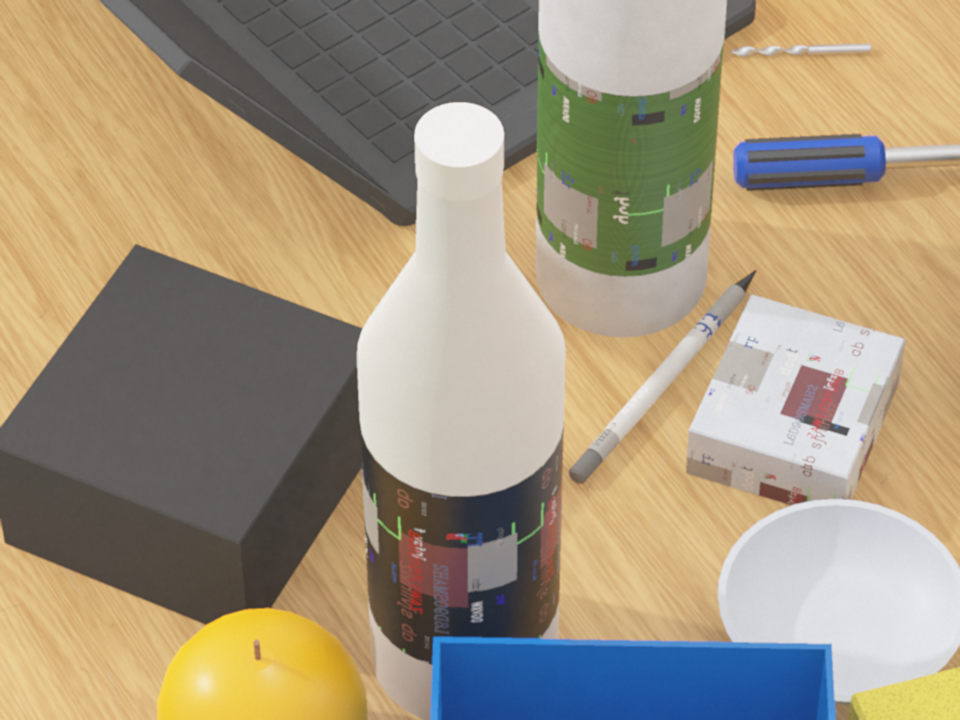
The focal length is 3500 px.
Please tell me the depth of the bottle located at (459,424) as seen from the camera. Somewhere near 1.25 meters.
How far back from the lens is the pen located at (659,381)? Estimated at 1.50 meters.
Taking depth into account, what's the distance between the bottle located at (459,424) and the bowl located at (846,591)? Best guess: 0.25 meters.
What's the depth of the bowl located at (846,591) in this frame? It's about 1.43 meters away.
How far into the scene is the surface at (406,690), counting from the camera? 1.39 meters, roughly.
